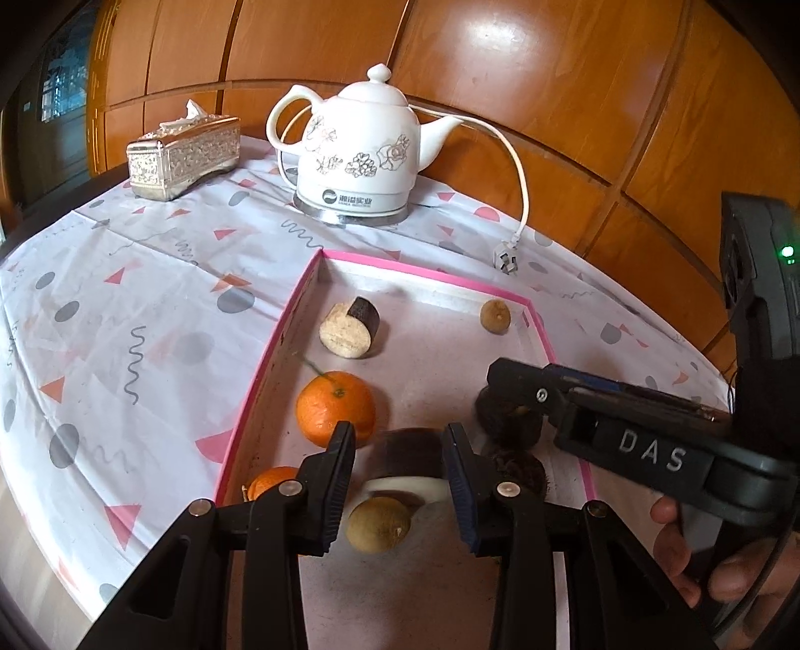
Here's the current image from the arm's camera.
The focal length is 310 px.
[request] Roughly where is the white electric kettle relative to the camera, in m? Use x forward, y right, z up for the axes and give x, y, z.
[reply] (0.272, -0.033, 0.200)
